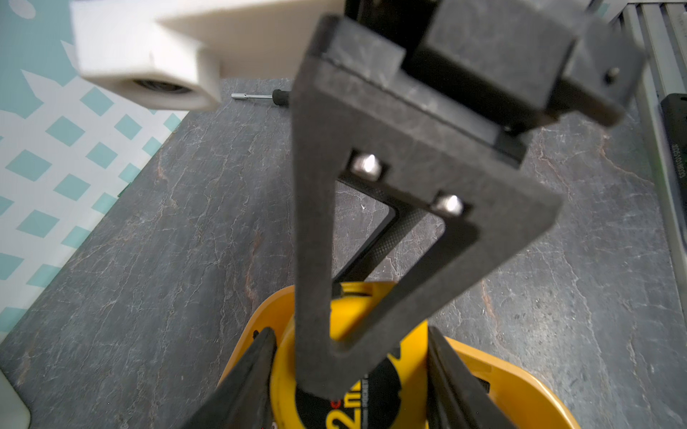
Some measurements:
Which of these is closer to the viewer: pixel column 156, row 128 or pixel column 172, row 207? pixel column 172, row 207
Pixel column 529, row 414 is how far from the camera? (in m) about 0.173 m
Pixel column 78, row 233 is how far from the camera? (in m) about 0.376 m
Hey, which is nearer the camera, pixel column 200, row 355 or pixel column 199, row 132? pixel column 200, row 355
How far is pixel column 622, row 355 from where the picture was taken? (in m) about 0.200 m
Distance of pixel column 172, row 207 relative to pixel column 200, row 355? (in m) about 0.213 m
